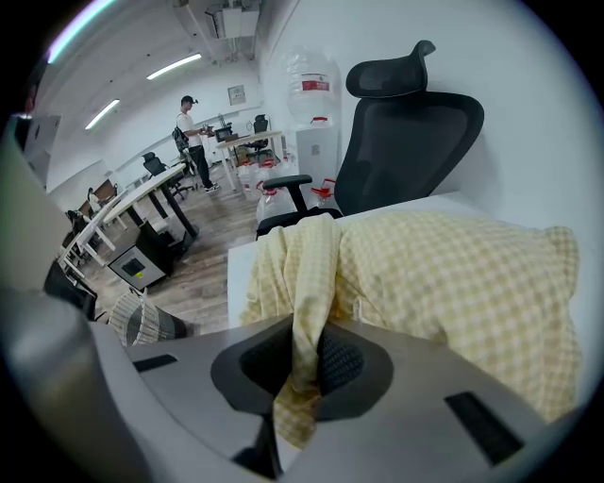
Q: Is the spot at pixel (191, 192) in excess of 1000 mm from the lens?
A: yep
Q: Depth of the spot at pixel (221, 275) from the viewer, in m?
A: 1.163 m or so.
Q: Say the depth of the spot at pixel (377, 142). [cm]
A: 42.4 cm from the camera.
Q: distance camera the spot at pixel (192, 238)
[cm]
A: It's about 148.0 cm away.
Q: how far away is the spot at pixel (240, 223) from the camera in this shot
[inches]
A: About 65.9 in from the camera.
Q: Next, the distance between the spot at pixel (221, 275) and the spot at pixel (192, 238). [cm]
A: Estimated: 77.7 cm.
